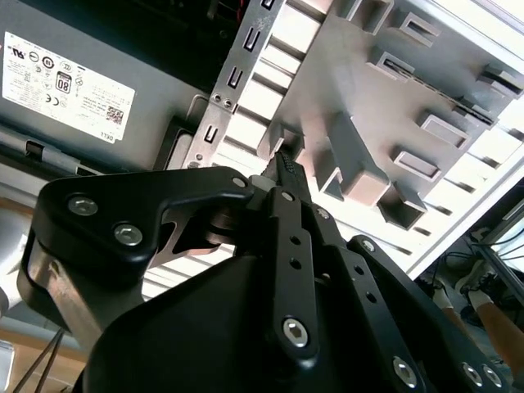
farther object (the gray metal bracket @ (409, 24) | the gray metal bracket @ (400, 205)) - The gray metal bracket @ (400, 205).
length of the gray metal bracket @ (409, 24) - 1.7 inches.
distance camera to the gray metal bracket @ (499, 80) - 12.3 inches.
